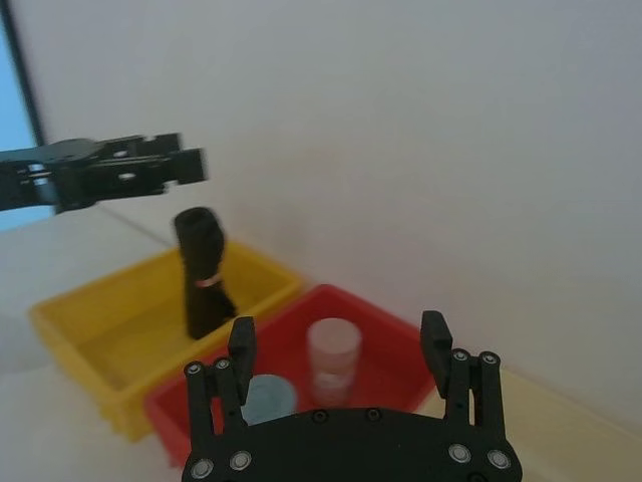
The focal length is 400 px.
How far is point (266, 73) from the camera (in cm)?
42.4
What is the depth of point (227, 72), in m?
0.455
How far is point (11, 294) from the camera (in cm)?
52.6
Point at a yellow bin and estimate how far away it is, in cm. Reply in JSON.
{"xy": [114, 330], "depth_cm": 47.4}
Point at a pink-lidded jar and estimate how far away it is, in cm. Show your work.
Location: (333, 336)
Edge pixels: (310, 362), (356, 362)
Span in pixels = 356 - 310 = 46 px
Actual span: about 4.4 cm
Depth = focal length * actual span / span in pixels = 400 * 4.4 / 46 = 38.3 cm
